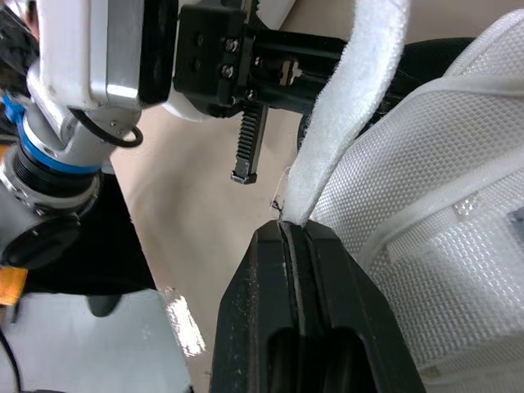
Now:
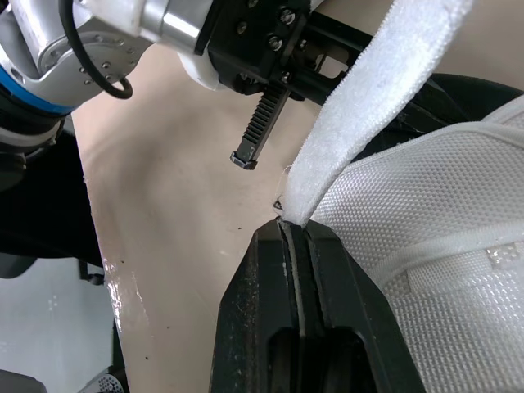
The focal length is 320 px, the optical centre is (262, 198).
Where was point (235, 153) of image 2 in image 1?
[234, 172]
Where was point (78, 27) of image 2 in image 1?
hidden
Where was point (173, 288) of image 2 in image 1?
[217, 303]
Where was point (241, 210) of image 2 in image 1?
[260, 220]
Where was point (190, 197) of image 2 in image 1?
[216, 218]
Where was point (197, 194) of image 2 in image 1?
[221, 214]
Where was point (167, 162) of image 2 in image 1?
[192, 190]
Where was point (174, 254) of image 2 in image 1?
[212, 272]
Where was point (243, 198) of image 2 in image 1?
[259, 209]
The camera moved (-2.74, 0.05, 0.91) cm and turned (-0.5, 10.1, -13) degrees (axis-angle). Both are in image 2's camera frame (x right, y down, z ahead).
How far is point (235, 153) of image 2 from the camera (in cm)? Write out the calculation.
Same point in image 1: (234, 172)
Lens distortion: small
Corrected for the turn = (234, 172) rotated by (0.5, -10.1, 13) degrees = (183, 156)
Parallax in x = 183 − 235 = -52 px
Pixels from centre = 183 − 262 = -79 px
Depth = (focal length × move right − pixels from centre × move ahead) / parallax = (320 × (-2.74) − (-79) × 0.91) / (-52) = (-876.8 − (-71.89)) / (-52) = -804.91 / (-52) = 15.5 cm
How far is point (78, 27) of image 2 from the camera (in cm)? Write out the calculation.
Same point in image 1: hidden, so can't triangulate
Estimated depth ≈ 15.0 cm
